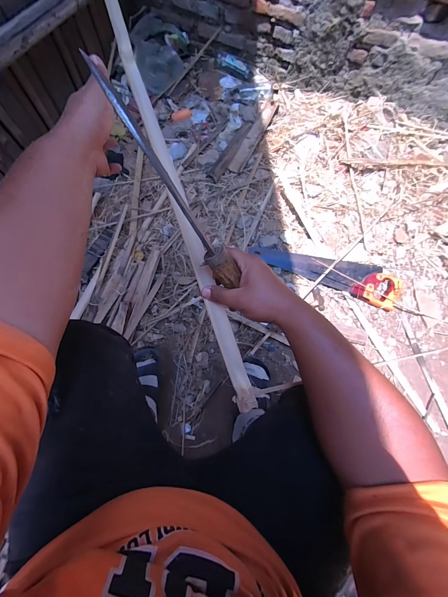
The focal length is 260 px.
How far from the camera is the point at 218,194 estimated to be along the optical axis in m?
0.939

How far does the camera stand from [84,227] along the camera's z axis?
11.60 inches

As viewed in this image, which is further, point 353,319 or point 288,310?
point 353,319

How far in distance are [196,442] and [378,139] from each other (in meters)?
1.265

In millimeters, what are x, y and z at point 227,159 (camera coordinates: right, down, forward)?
(12, -513, 972)

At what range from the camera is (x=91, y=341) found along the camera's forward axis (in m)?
0.396

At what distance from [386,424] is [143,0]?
1682 mm

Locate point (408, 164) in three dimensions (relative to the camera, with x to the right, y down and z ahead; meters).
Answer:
(0.685, -0.500, 0.978)

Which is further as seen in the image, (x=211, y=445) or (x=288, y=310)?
(x=211, y=445)

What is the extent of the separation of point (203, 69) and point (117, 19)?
0.853 m

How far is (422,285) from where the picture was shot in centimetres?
88.9

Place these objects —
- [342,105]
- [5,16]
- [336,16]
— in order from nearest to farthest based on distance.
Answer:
[5,16] < [336,16] < [342,105]

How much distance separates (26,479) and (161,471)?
0.928 feet

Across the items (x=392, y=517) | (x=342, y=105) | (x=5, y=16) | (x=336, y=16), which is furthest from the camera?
(x=342, y=105)

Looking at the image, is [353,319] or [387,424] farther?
[353,319]

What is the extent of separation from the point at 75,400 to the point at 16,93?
98.0cm

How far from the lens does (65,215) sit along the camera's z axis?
269 millimetres

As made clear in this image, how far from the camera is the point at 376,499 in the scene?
0.854 feet

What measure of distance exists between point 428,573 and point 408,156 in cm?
123.2

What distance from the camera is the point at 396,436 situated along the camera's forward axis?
0.261m

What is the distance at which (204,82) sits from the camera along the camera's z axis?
3.637 feet

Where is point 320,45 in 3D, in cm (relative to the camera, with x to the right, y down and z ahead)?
(36.8, -96.0, 99.8)

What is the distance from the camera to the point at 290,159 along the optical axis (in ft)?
3.298
